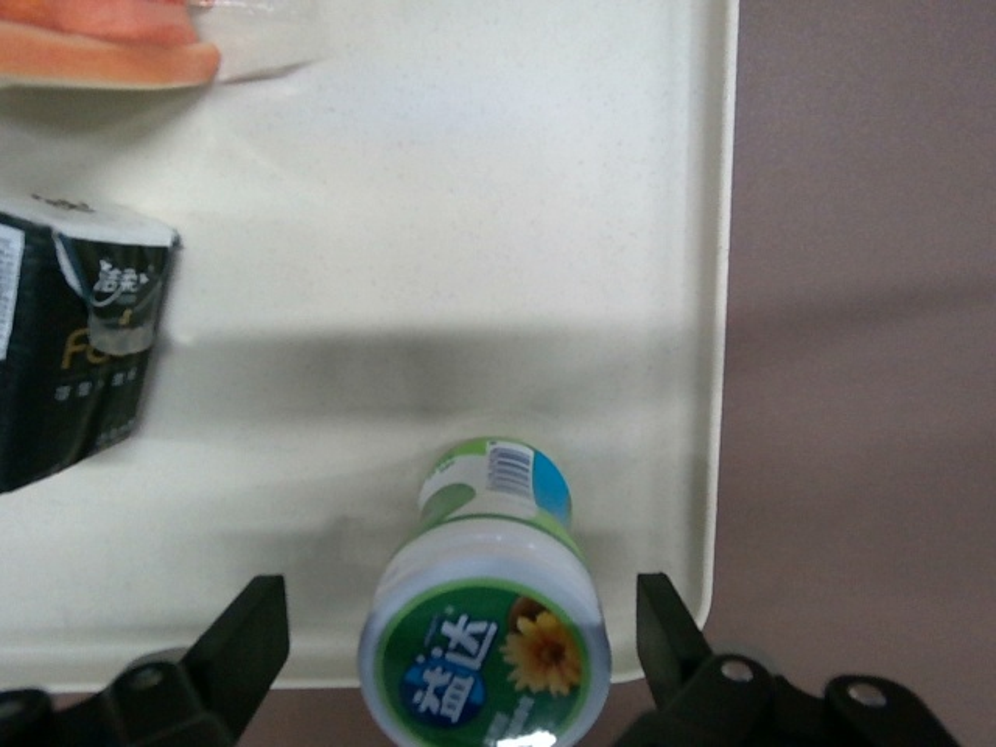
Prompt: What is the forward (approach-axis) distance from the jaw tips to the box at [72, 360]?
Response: 0.5 centimeters

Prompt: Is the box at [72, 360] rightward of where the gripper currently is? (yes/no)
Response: no

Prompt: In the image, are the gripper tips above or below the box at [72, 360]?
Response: below

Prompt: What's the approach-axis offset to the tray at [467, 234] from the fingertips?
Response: 4.4 centimeters

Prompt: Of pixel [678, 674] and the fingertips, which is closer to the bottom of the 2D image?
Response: pixel [678, 674]

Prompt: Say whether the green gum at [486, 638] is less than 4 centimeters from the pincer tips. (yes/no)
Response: yes

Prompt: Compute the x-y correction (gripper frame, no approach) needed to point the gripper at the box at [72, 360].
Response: left 10.2 centimeters and up 5.7 centimeters

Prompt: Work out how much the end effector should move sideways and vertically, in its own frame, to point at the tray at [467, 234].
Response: left 0.2 centimeters and up 9.2 centimeters

